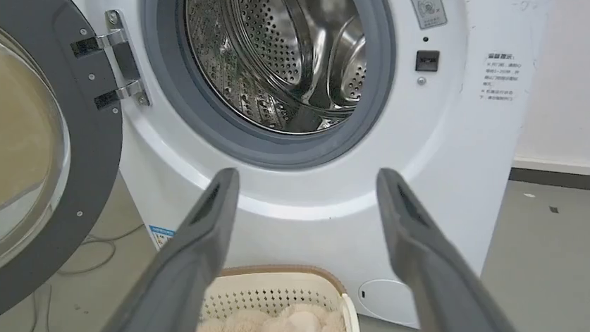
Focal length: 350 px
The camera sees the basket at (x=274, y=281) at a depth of 57 centimetres.
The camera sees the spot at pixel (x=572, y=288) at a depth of 64 centimetres.
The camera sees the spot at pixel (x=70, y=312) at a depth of 72 centimetres.
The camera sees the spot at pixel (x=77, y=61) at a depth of 44 centimetres.
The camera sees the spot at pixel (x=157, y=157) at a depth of 58 centimetres.
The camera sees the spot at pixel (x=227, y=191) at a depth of 10 centimetres.
